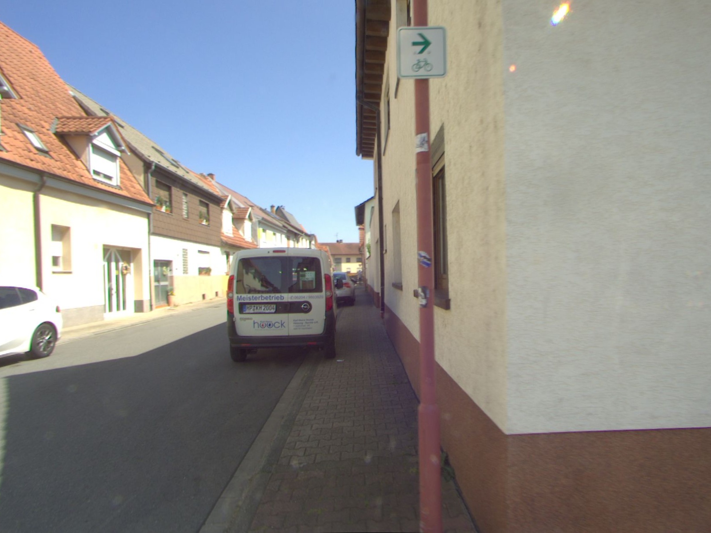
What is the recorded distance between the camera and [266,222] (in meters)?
39.7

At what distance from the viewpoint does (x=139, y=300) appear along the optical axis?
698 inches

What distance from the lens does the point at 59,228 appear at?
13.4 metres

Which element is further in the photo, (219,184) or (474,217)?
(219,184)

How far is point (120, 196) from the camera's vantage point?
51.8 ft

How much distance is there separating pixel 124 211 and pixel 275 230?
88.4ft

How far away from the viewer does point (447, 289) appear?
15.2 ft

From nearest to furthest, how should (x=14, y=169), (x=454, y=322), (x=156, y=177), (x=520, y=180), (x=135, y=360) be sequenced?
(x=520, y=180)
(x=454, y=322)
(x=135, y=360)
(x=14, y=169)
(x=156, y=177)

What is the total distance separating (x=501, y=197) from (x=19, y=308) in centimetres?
908

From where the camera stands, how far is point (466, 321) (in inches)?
110

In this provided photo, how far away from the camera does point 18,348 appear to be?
26.5 ft

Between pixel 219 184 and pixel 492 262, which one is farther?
pixel 219 184

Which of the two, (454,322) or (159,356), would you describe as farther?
(159,356)

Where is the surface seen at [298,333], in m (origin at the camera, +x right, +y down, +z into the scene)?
(-0.90, 1.02, 6.97)

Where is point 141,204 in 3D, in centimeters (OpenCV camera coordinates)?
(-824, -228, 1728)

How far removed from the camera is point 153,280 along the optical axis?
1868 centimetres

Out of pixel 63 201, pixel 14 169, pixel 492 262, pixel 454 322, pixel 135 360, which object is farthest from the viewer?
pixel 63 201

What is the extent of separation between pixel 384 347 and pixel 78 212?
36.5ft

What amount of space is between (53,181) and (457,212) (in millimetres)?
13295

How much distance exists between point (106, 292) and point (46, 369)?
9382 mm

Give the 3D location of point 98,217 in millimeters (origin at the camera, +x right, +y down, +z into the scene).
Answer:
(-8489, -1557, 14854)

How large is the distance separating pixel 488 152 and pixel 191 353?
7.36 metres

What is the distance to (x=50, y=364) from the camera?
7572 mm
